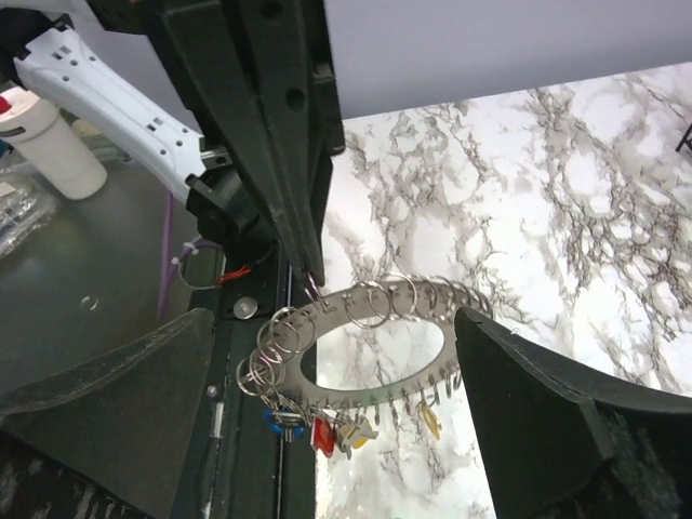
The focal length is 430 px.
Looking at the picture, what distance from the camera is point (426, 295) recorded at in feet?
0.651

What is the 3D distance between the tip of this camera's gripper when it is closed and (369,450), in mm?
295

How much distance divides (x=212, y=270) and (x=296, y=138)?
1.358 ft

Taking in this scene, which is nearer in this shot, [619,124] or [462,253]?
[462,253]

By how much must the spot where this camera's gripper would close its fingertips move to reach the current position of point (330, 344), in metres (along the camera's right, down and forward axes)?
(-0.014, 0.071, 0.319)

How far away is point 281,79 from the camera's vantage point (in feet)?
0.552

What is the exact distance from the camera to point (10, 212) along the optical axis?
62.8 centimetres

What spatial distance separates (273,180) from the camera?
0.590 ft

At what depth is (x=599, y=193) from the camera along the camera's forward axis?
20.56 inches

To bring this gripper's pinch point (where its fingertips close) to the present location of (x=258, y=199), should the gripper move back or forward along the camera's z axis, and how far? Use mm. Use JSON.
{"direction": "forward", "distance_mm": 60}

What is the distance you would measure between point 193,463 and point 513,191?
484 millimetres

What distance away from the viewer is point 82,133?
77.4 centimetres

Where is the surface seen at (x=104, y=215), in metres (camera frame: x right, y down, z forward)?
(-0.380, -0.072, 0.655)

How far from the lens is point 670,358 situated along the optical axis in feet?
1.304

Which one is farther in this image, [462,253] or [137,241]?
[137,241]

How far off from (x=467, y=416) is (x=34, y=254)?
2.134ft

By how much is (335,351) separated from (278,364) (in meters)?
0.254

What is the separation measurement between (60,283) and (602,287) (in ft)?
2.268

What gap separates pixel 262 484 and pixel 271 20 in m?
0.389

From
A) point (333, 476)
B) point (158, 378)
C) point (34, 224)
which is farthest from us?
point (34, 224)

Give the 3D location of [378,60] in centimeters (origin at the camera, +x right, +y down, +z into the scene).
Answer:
(4.7, -31.1, 65.2)

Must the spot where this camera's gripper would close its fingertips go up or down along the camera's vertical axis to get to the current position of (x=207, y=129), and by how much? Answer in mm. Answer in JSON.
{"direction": "up", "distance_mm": 88}

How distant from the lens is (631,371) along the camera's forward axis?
39.7 cm

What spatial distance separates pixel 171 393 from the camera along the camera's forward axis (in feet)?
0.373

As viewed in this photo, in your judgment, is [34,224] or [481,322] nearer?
[481,322]

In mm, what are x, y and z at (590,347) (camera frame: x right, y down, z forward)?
(240, 85, 416)

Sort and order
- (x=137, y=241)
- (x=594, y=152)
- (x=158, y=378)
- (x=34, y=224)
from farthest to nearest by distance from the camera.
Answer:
(x=34, y=224) → (x=137, y=241) → (x=594, y=152) → (x=158, y=378)
